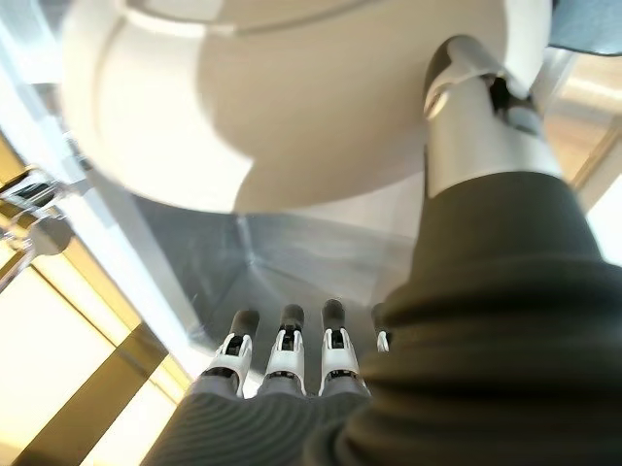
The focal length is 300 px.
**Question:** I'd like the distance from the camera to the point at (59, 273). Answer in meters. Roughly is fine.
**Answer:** 0.46

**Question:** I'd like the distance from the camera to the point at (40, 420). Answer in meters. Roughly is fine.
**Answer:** 0.50

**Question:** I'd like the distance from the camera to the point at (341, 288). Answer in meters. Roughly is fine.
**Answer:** 0.69

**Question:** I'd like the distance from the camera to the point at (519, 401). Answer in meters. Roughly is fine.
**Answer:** 0.04

